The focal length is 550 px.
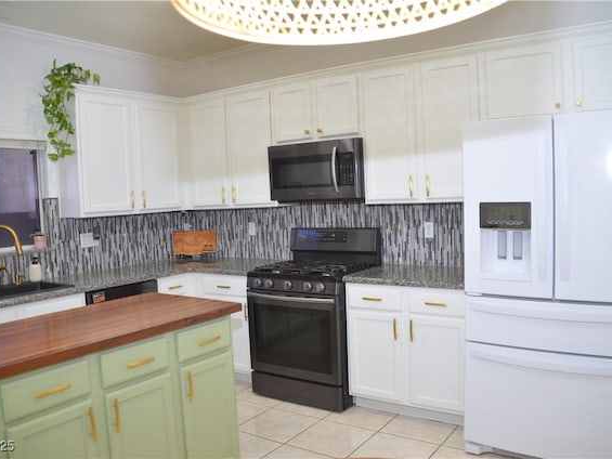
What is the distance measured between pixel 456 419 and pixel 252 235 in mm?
2200

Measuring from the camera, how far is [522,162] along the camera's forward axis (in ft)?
8.71

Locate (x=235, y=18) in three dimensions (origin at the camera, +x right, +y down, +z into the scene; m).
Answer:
(-0.14, -0.43, 1.10)

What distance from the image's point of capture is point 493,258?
2823 millimetres

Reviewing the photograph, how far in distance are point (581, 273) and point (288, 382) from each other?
1.98 m

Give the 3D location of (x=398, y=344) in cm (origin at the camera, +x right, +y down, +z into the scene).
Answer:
(56, 70, 331)

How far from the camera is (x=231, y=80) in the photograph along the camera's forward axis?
4677mm

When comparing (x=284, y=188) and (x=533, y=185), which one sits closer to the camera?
(x=533, y=185)

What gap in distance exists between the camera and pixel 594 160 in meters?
2.50

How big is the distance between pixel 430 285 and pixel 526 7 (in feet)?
5.84

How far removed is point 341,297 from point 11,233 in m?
2.11

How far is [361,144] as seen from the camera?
3.63 metres

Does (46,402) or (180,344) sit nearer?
(46,402)

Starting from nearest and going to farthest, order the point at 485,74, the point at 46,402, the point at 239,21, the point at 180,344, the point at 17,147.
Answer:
the point at 239,21
the point at 46,402
the point at 180,344
the point at 485,74
the point at 17,147

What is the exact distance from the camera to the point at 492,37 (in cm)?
359

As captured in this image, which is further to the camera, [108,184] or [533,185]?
[108,184]

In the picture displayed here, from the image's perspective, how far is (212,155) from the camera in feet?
14.5

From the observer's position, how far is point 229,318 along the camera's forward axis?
266 cm

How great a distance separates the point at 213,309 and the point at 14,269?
194cm

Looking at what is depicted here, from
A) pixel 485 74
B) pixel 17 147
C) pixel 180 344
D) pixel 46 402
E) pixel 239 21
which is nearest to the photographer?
pixel 239 21

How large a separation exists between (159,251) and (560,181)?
10.9 ft

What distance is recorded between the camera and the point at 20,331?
7.32ft

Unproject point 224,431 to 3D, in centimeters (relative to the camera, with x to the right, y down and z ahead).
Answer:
(-38, 95, 257)
